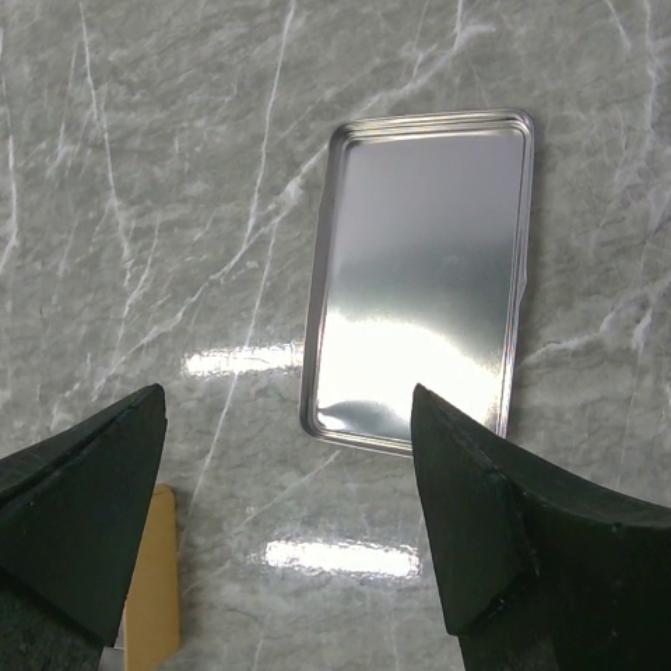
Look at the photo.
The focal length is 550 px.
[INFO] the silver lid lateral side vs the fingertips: right
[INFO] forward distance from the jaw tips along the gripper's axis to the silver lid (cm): 15.3
